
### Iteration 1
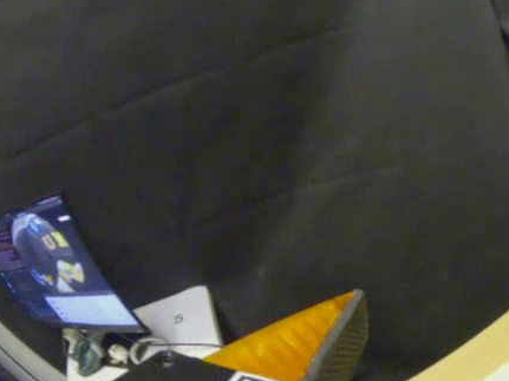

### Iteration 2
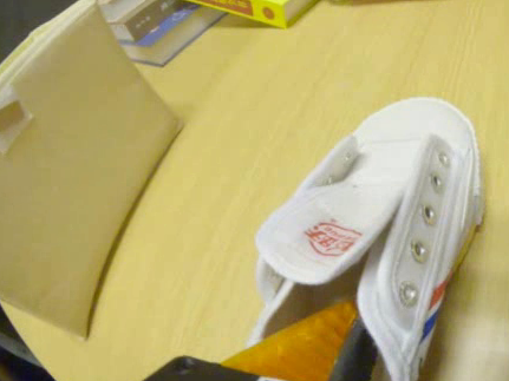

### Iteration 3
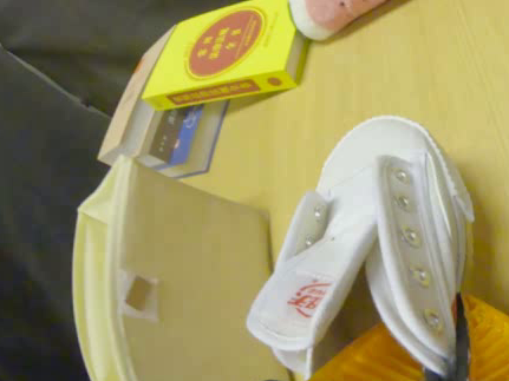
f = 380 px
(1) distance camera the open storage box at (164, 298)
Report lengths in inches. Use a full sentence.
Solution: The distance between the lens and the open storage box at (164, 298) is 11.7 in.
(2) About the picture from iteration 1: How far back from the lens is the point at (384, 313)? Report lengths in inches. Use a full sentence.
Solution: The z-distance from the camera to the point at (384, 313) is 35.4 in.
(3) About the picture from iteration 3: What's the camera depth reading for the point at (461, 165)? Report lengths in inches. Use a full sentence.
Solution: The camera sees the point at (461, 165) at a depth of 9.8 in.
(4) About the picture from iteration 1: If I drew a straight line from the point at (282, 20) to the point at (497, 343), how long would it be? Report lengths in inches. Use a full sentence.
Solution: The distance of the point at (282, 20) from the point at (497, 343) is about 31.3 in.
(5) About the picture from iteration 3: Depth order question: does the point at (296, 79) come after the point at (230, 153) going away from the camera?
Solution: No
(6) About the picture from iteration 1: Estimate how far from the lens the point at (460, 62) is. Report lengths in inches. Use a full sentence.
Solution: The camera sees the point at (460, 62) at a depth of 27.8 in.
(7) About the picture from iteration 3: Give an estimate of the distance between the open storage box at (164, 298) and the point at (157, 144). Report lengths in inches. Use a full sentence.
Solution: The distance from the open storage box at (164, 298) to the point at (157, 144) is 14.8 in.
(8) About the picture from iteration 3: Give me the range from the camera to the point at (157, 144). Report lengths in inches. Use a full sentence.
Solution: In camera coordinates, the point at (157, 144) has a depth of 24.3 in.
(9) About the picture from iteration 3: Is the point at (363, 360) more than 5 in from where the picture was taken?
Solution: No
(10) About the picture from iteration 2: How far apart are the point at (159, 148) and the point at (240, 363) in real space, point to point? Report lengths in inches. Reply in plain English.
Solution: Straight-line distance, the point at (159, 148) to the point at (240, 363): 11.5 in.
